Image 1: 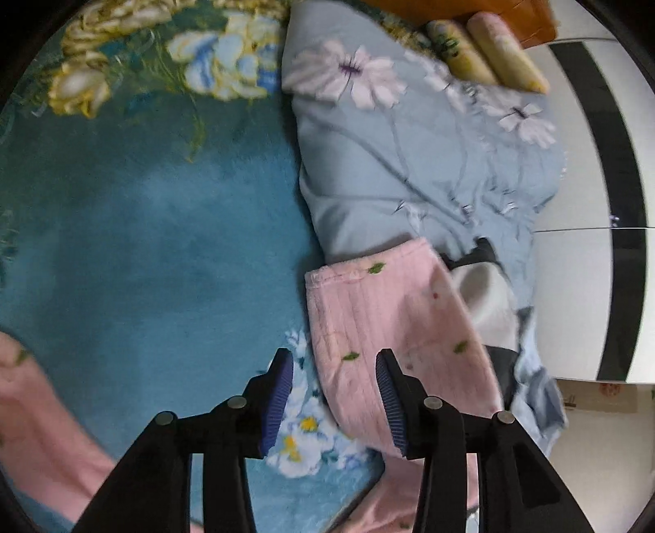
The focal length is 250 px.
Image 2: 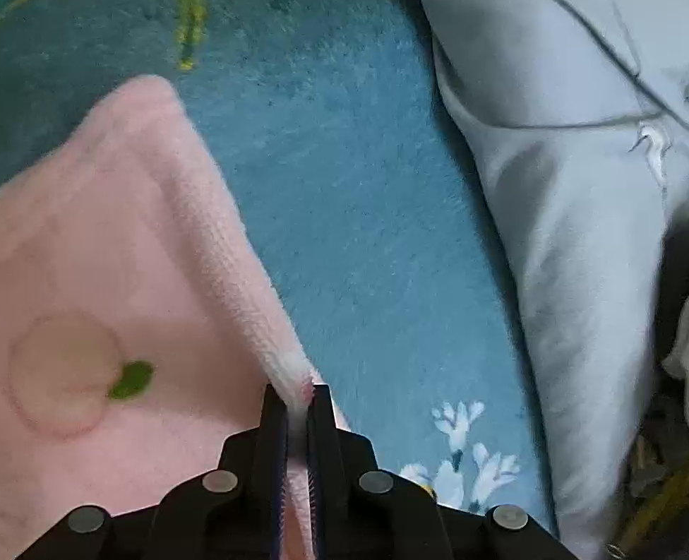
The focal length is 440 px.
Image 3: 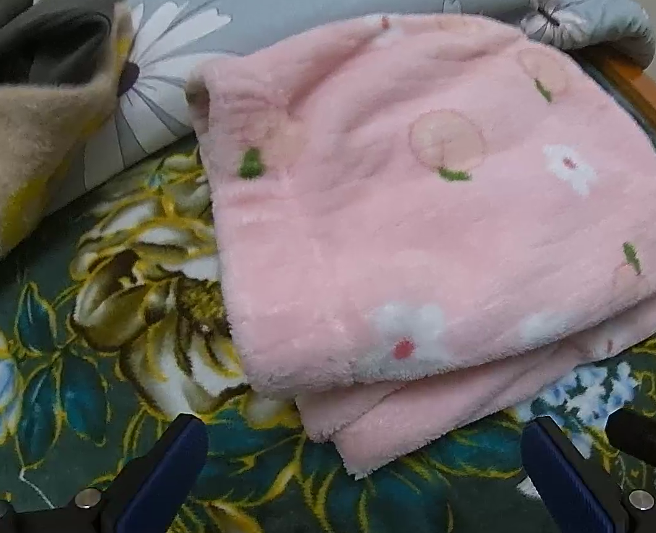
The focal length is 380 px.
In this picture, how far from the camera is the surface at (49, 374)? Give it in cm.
22.5 centimeters, roughly.
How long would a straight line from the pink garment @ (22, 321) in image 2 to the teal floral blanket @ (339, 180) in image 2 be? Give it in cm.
My estimate is 13.6 centimeters.
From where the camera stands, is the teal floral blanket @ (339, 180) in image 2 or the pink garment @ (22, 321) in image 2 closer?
The pink garment is nearer.
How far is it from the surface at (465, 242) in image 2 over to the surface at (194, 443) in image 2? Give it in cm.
~15.6 centimeters
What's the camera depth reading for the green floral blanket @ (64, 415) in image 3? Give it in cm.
Depth: 21.2 centimeters.
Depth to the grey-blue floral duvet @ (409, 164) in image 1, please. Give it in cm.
About 24.3 centimeters.
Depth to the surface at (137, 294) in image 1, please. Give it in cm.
Roughly 15.2 centimeters.
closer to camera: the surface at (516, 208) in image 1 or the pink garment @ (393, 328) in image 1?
The closer one is the pink garment @ (393, 328) in image 1.
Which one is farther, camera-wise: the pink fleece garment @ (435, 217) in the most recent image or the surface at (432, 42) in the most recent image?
The surface at (432, 42) in the most recent image is further.
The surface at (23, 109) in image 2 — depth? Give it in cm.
Approximately 12.5 centimeters.
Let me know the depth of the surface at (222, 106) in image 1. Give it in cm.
18.1 centimeters or so.
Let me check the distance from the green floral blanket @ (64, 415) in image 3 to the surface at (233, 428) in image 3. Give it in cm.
Looks like 13.3 centimeters.
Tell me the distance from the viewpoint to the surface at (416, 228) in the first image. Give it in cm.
Around 27.1 centimeters.
